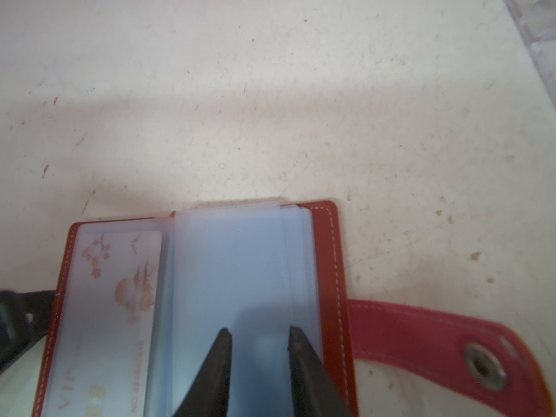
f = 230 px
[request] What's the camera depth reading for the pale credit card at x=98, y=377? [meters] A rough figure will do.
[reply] 0.11 metres
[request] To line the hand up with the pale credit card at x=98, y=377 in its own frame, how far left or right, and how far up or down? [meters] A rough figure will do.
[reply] Left 0.08 metres, down 0.03 metres
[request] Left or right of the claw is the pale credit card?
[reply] Left
